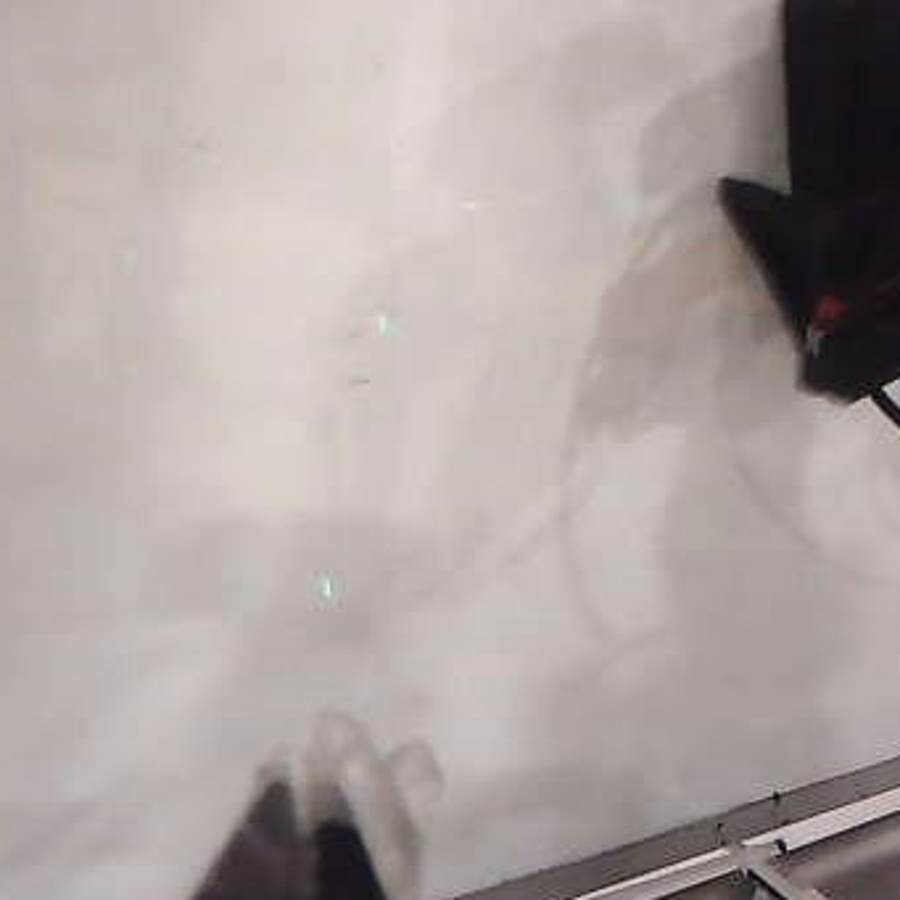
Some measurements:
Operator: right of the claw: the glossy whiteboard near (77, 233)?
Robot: no
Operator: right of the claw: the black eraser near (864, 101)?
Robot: yes
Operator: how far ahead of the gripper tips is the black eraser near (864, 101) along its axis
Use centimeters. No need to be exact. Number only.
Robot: 23
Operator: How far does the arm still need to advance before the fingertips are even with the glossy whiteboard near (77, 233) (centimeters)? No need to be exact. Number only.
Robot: 12
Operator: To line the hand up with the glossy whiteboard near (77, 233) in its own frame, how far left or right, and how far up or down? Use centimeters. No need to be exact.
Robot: 7 left, 6 up
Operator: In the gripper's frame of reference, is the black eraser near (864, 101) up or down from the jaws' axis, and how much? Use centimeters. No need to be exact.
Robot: 7 up
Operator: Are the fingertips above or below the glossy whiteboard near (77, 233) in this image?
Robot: below
